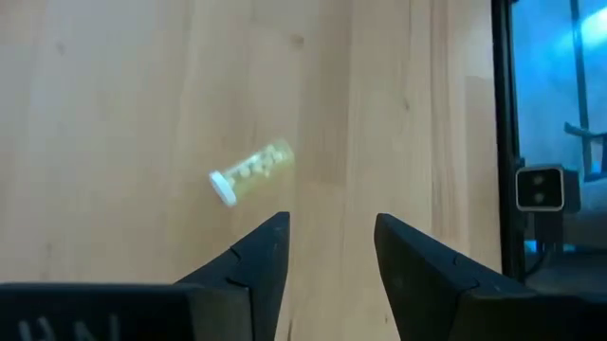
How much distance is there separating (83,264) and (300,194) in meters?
0.156

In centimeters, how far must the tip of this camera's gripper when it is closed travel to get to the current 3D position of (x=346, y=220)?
16.0

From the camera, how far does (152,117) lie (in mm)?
223

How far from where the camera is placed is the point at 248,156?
0.800 feet

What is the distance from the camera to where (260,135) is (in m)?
0.250

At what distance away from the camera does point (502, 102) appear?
14.01 inches

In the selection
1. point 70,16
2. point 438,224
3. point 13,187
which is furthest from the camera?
point 438,224

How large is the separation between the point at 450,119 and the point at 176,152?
0.895ft

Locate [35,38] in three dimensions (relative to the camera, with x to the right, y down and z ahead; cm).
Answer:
(-18.2, -9.1, 20.5)

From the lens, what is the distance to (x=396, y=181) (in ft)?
0.953

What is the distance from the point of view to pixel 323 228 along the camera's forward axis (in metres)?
0.258

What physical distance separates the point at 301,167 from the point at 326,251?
73mm

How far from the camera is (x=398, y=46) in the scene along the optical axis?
1.031 ft

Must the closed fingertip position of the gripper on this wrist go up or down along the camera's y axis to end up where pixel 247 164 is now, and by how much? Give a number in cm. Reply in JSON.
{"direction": "up", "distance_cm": 2.7}

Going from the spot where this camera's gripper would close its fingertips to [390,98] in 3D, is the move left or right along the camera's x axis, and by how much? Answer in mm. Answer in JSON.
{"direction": "right", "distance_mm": 73}

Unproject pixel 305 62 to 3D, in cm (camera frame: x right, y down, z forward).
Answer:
(0.0, -10.0, 27.4)

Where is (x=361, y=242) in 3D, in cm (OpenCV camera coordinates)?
(4.9, 6.0, 26.8)

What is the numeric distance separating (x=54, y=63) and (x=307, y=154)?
19.0cm

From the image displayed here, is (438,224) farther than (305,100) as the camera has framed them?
Yes

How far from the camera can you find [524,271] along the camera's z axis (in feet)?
1.074

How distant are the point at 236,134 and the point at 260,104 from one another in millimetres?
33

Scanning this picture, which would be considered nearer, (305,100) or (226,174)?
(226,174)

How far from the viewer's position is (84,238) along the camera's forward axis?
19.8cm

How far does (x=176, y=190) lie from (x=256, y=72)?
11.6cm

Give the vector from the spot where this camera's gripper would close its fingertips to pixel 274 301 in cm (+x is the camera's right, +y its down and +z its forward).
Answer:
(-1.8, 1.4, -3.1)

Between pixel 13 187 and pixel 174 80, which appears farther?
pixel 174 80

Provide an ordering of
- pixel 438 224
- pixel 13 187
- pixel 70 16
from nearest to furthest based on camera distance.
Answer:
pixel 13 187
pixel 70 16
pixel 438 224
